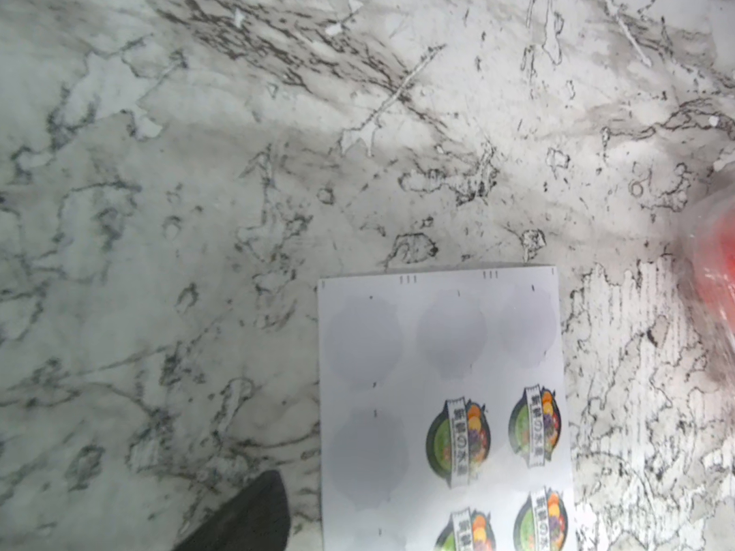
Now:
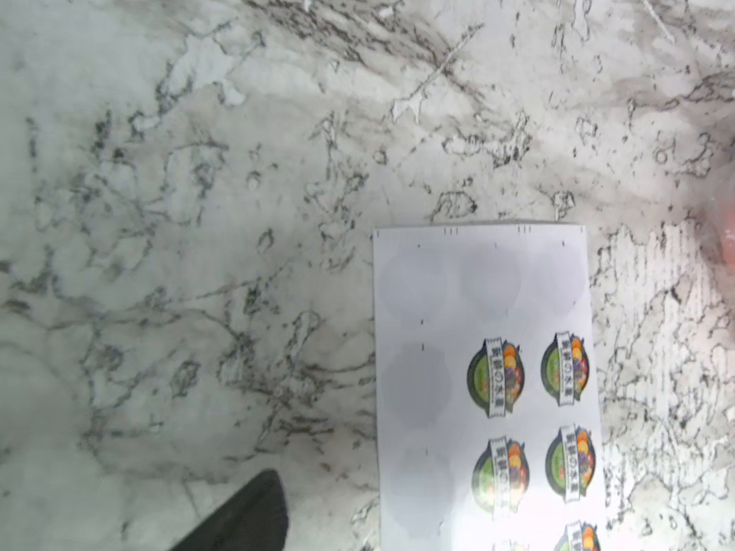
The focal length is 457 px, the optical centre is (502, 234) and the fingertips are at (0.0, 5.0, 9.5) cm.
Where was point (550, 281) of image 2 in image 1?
[519, 330]
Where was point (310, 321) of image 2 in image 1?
[242, 389]
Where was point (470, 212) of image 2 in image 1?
[430, 256]
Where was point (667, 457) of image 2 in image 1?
[643, 513]
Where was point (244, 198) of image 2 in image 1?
[160, 248]
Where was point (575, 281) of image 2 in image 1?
[546, 328]
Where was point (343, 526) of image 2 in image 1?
out of view
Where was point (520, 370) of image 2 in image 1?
[485, 432]
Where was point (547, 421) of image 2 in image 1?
[516, 486]
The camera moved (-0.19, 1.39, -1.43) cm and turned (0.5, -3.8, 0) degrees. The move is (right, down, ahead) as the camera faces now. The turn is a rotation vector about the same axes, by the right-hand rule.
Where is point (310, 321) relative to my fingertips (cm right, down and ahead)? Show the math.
Match in image 1: (242, 389)
Lens distortion: small
With the camera's turn undone = (242, 389) rotated by (-0.5, 3.8, 0) degrees = (280, 388)
Shift in y = 388 - 321 = 67 px
Pixels from centre = 388 - 234 = 154 px
Depth = (focal length × move down - pixels from centre × move ahead) / shift = (457 × 1.39 - 154 × (-1.43)) / 67 = (635.23 - (-220.22)) / 67 = 855.45 / 67 = 12.8 cm
Right of the camera = (x - centre x) × depth / focal length = (310 - 502) × 12.8 / 457 = -5.4 cm
Down from the camera = (y - centre y) × depth / focal length = (321 - 234) × 12.8 / 457 = 2.4 cm
From the fingertips = (right, down, depth) - fingertips = (-5.4, 2.4, 12.8) - (0.0, 5.0, 9.5) = (-5.4, -2.6, 3.3) cm
Would the fingertips close on that exact spot? no
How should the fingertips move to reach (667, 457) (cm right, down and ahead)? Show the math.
Match in image 1: (643, 513)
Lens distortion: small
With the camera's turn undone = (643, 513) rotated by (-0.5, 3.8, 0) degrees = (678, 525)
Shift in y = 525 - 457 = 68 px
Pixels from centre = 525 - 234 = 291 px
Depth = (focal length × move down - pixels from centre × move ahead) / shift = (457 × 1.39 - 291 × (-1.43)) / 68 = (635.23 - (-416.13)) / 68 = 1051.36 / 68 = 15.5 cm
Right of the camera ≈ 5.5 cm
Down from the camera ≈ 7.0 cm
From the fingertips = (right, down, depth) - fingertips = (5.5, 7.0, 15.5) - (0.0, 5.0, 9.5) = (5.5, 2.0, 6.0) cm
Would the fingertips close on that exact spot? no
